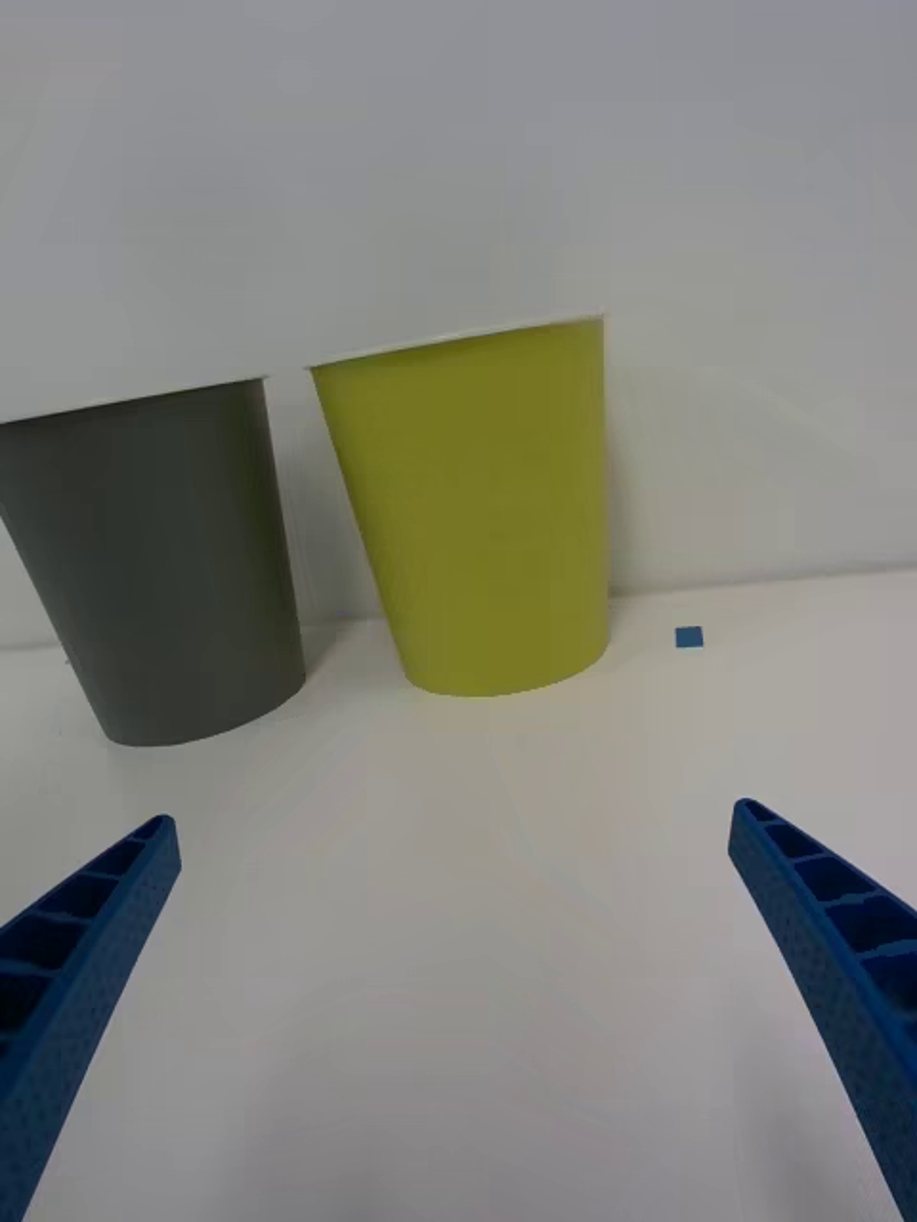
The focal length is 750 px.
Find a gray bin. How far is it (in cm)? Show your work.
Location: (163, 562)
Edge pixels: (39, 590), (286, 549)
Size in the image = √((286 - 39)² + (590 - 549)²) = 250 px
True size ≈ 16.4 cm
Distance from the camera = focal length × true size / size in the image = 750 × 16.4 / 250 = 49.2 cm
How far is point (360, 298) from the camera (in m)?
0.602
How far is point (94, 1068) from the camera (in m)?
0.269
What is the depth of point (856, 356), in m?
0.554
